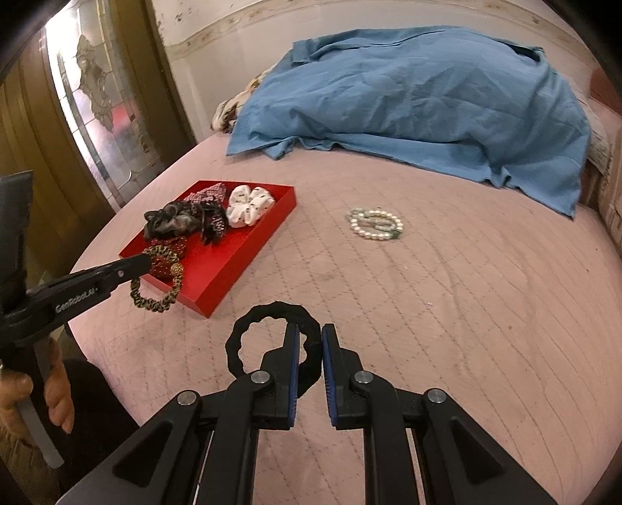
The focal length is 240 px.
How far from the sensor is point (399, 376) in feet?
0.63

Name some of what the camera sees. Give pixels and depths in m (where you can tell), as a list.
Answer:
- glass-panelled door [100,100]
- black wavy hair tie [272,308]
- scrunchie [155,307]: 0.185 m

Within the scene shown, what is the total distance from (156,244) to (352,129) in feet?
1.62

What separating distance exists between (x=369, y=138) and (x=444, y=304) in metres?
0.43

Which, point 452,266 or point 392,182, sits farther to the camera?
point 392,182

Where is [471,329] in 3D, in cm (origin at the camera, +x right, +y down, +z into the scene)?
(17.6, 6.6, 20.6)

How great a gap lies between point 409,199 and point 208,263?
1.090ft

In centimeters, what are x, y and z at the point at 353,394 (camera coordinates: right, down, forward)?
(1.6, 4.3, 7.3)

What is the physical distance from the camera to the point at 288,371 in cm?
8.4

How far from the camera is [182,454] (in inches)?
1.70

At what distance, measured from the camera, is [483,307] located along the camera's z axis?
0.22 metres

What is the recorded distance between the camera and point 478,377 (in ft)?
0.56

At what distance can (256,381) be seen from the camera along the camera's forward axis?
0.244 ft

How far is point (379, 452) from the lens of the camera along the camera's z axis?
0.04 meters

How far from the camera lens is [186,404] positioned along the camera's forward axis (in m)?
0.06

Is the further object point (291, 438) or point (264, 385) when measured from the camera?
point (291, 438)

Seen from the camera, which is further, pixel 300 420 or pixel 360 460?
pixel 300 420

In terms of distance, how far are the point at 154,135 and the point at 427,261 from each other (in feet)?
4.10
